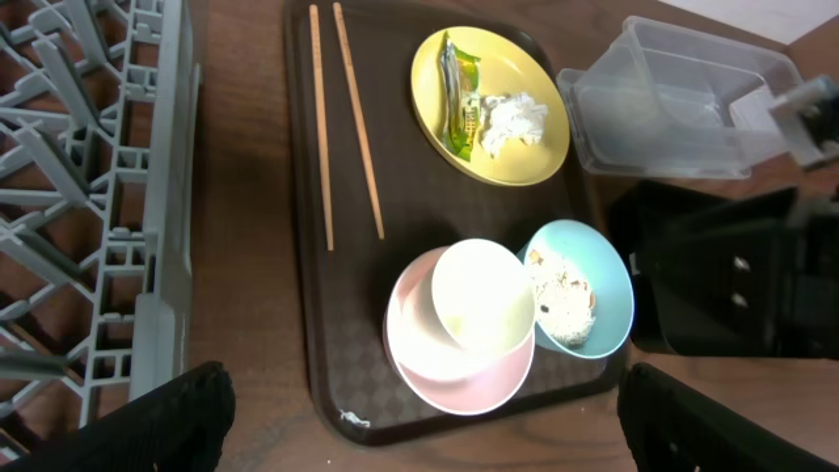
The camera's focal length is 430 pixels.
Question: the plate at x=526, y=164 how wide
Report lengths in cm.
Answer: Around 18.3 cm across.

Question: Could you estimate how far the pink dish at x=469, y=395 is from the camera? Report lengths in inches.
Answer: Approximately 12.1 in.

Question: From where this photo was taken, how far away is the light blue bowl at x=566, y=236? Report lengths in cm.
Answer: That's 39.9 cm.

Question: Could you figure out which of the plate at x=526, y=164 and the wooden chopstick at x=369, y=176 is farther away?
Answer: It would be the plate.

